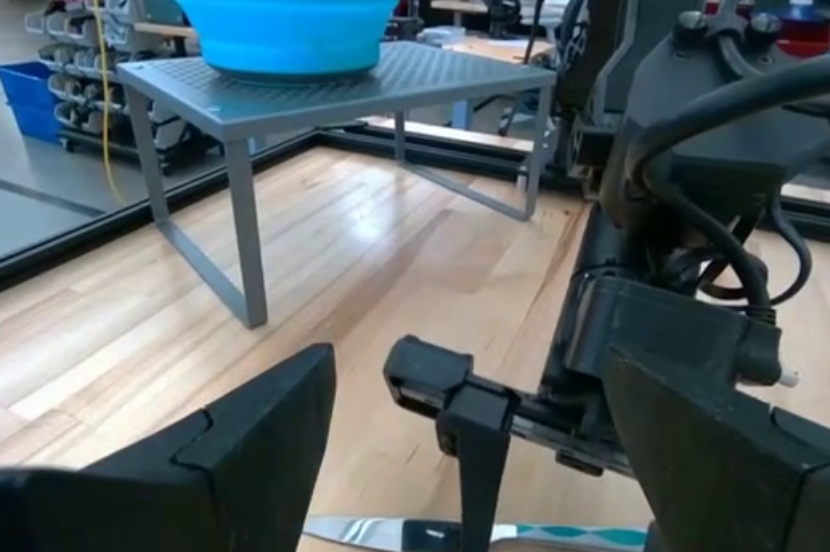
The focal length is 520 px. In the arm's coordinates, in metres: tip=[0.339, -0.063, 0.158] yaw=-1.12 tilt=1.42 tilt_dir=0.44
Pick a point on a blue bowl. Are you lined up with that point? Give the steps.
Blue bowl: pixel (281, 34)
Spot straight below the gripper: below the picture
Offset right in the picture ≈ -0.114 m
Offset up in the picture ≈ 0.302 m
Picture right, in the arm's axes = (cos(yaw), sin(yaw)) = (cos(-1.12), sin(-1.12)) = (0.436, -0.900)
Picture up, in the arm's axes = (-sin(yaw), cos(yaw)) = (0.900, 0.436)
Move = offset right * picture right + offset up * picture up = -0.114 * (0.436, -0.900) + 0.302 * (0.900, 0.436) = (0.222, 0.234) m
Target = tip + move = (0.339, -0.063) + (0.222, 0.234) = (0.561, 0.171) m
Length of the move = sqrt(0.222^2 + 0.234^2) = 0.323 m
Lined up (within 0.02 m)? 0.323 >= 0.02, so no
